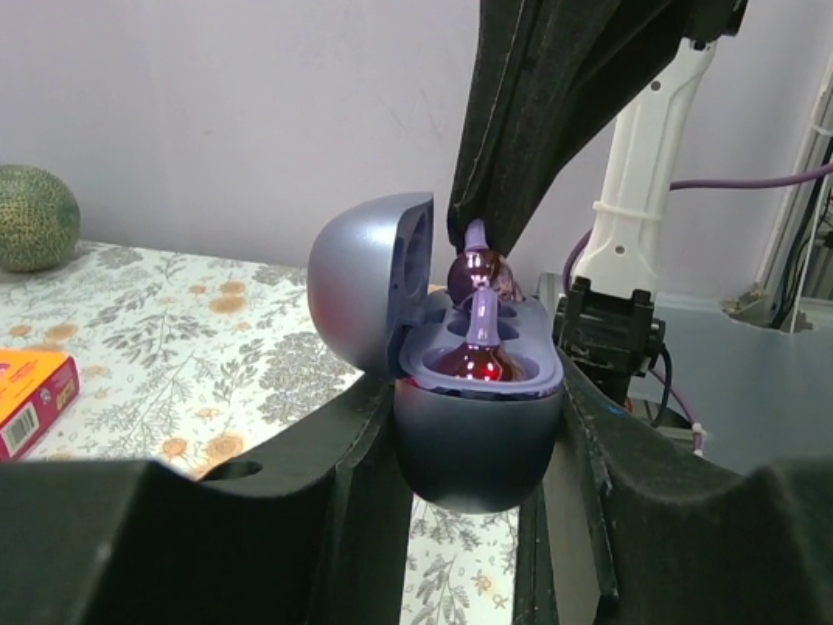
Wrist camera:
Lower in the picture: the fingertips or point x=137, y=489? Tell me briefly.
In the picture, point x=137, y=489 appears lower than the fingertips.

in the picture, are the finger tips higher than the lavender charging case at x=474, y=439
Yes.

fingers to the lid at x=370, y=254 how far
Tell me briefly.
0.065 m.

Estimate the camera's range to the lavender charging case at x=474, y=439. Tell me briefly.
I'd estimate 0.089 m.

